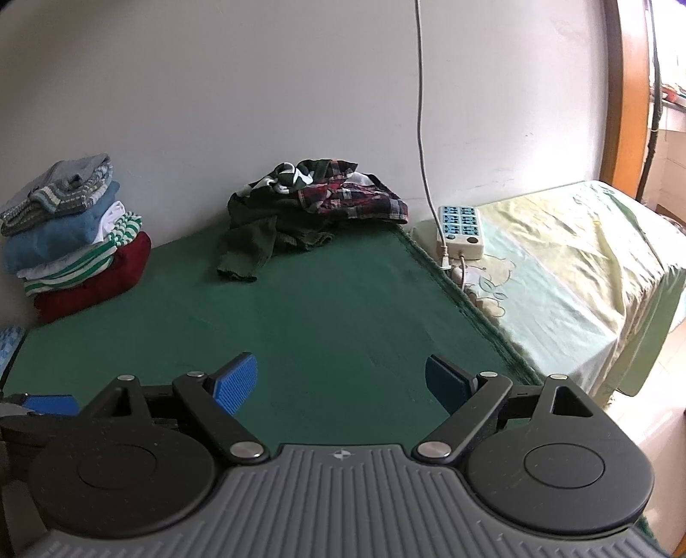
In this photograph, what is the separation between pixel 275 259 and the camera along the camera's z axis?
44.2 cm

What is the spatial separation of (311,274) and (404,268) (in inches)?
4.55

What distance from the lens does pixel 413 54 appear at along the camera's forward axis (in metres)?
0.49

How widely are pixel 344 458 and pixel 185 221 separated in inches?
24.04

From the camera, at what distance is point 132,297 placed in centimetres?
43.6

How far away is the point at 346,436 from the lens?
0.746 ft

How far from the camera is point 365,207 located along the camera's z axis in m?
0.44

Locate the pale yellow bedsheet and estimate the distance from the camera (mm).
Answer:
[579,266], 491 mm

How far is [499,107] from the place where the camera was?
0.59m

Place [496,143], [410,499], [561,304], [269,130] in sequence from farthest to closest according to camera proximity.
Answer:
[496,143] → [269,130] → [561,304] → [410,499]

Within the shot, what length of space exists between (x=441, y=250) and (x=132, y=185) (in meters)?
0.60

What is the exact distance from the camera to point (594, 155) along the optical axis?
0.74m

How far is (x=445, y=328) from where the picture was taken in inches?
11.70

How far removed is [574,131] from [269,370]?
38.37 inches

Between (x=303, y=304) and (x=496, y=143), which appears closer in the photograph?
(x=303, y=304)

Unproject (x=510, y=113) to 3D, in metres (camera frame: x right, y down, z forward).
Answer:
(0.392, -0.401, 0.607)

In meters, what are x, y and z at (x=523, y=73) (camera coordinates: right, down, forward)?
(0.423, -0.495, 0.551)

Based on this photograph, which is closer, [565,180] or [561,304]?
[561,304]
